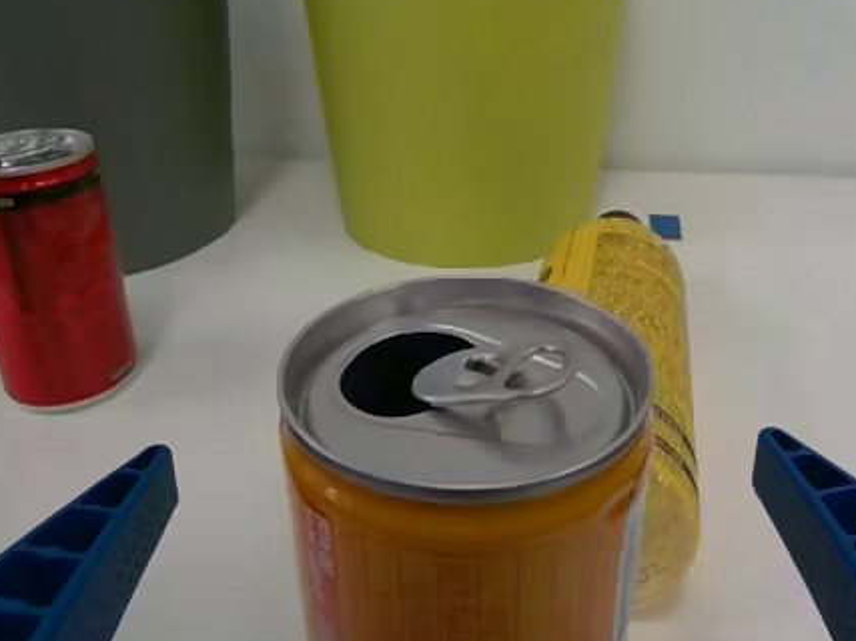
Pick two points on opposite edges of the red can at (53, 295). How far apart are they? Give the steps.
True size ≈ 11.1 cm
Edge pixels: (22, 131), (74, 405)
Size in the image = √((74 − 22)² + (405 − 131)²) = 279 px
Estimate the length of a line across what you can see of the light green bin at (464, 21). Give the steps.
True size ≈ 16.6 cm
Edge pixels: (309, 34), (620, 34)
Size in the image = 620 − 309 = 311 px
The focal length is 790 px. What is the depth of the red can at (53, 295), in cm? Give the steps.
Distance from the camera = focal length × true size ÷ size in the image = 790 × 11.1 ÷ 279 = 31.4 cm
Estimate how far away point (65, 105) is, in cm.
37.4
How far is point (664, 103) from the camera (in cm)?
55.9
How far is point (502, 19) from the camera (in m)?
0.373
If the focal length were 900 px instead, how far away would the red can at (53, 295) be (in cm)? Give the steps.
Distance from the camera = focal length × true size ÷ size in the image = 900 × 11.1 ÷ 279 = 35.8 cm
